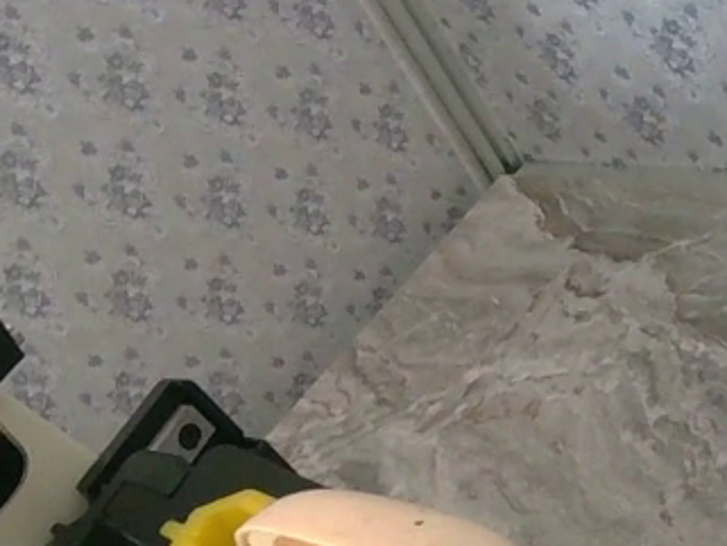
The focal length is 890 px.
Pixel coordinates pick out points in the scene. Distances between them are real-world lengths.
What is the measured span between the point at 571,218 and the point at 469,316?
0.119m

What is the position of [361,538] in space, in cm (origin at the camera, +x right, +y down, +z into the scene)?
(0.0, 3.7, 12.0)

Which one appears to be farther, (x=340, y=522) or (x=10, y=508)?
(x=10, y=508)

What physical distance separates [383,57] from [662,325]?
38.7 centimetres

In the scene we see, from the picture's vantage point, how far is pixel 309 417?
0.754 metres

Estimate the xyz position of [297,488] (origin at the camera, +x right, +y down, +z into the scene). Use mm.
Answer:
(-12, 39, 159)

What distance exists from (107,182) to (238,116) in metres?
0.130

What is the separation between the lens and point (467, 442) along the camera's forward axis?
619 millimetres

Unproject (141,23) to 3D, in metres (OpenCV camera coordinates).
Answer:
(-0.179, -0.200, 0.722)

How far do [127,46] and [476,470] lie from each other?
43.0cm

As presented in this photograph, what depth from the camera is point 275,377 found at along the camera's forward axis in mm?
829

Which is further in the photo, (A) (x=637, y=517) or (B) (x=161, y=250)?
(B) (x=161, y=250)

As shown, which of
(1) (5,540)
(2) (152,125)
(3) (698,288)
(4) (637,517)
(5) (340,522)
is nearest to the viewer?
(5) (340,522)

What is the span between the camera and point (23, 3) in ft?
2.204

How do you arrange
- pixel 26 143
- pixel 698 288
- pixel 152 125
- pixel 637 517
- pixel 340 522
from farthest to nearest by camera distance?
pixel 152 125 > pixel 26 143 > pixel 698 288 > pixel 637 517 > pixel 340 522

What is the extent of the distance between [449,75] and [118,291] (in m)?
0.373

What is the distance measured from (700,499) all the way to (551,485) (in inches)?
3.68

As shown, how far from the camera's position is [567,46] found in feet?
2.417

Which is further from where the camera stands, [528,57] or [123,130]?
[528,57]

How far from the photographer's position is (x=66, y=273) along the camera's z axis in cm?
71.3

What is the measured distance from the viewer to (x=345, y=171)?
842 mm

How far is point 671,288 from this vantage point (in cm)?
62.0

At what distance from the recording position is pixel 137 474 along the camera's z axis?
0.572ft
